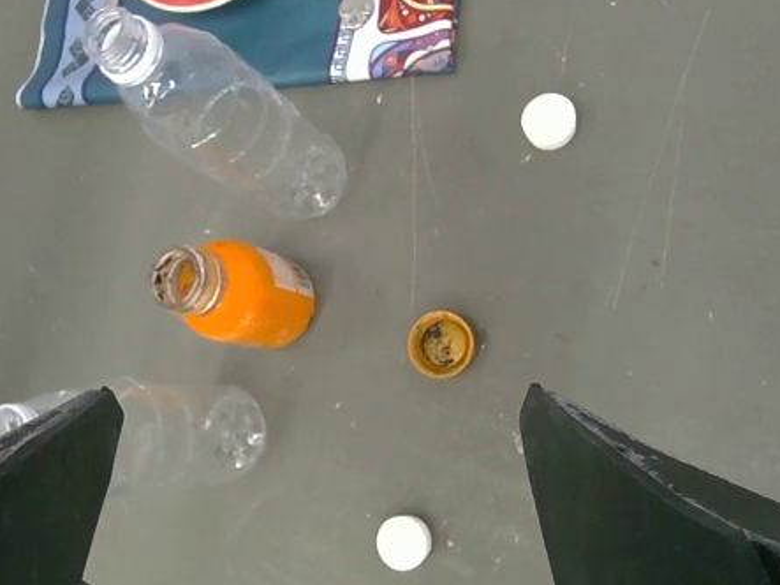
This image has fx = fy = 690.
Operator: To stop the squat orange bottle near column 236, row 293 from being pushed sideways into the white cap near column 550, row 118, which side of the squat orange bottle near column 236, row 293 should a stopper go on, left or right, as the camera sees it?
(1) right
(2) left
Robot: 1
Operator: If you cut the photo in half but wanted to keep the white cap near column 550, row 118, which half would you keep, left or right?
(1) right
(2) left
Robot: 1
